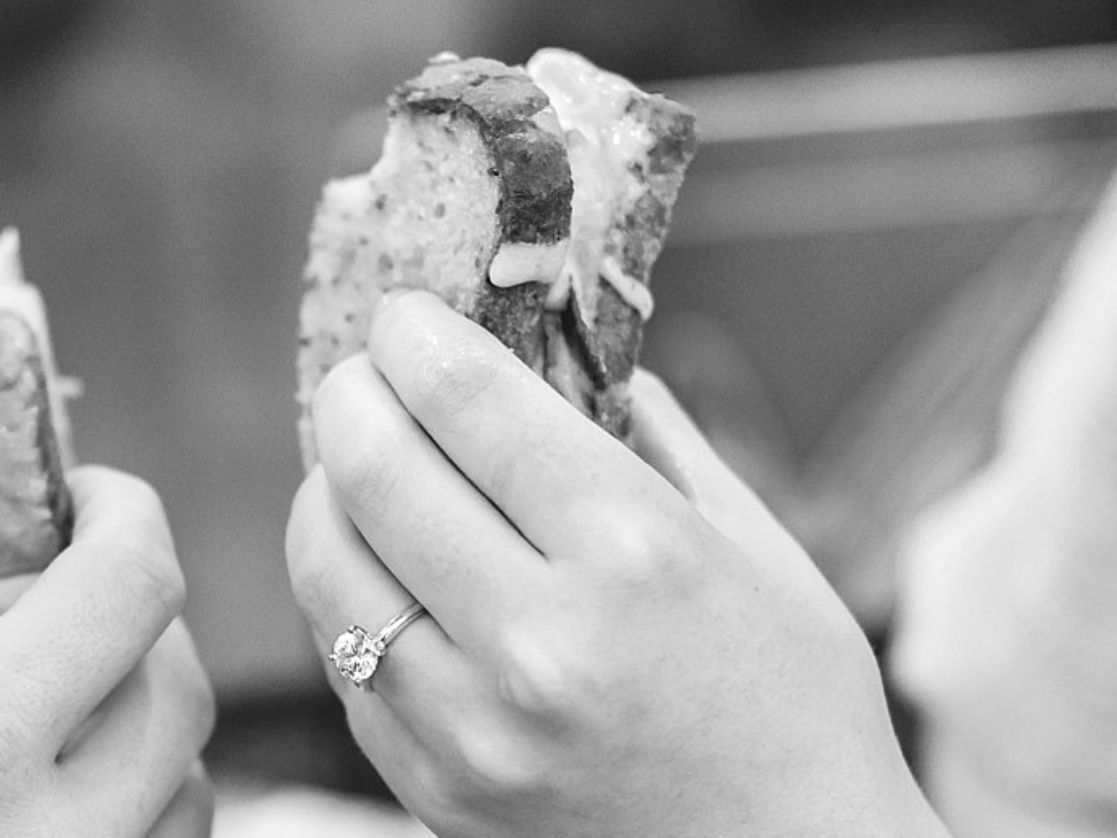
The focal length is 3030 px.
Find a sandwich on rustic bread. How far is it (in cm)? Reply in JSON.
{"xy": [508, 221], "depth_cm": 60.9}
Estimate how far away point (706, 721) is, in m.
0.565
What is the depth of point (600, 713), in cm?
56.0
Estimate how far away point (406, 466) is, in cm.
57.8
